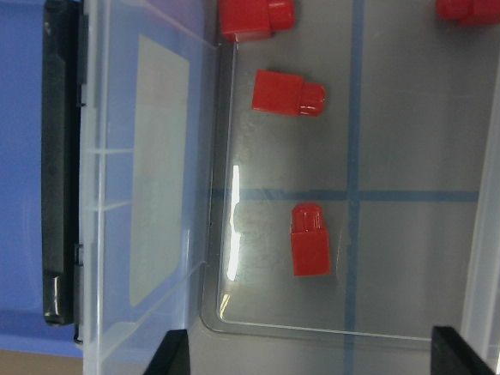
The gap between the jaw tips and the small red plastic block at (310, 232) is about 169 millimeters.
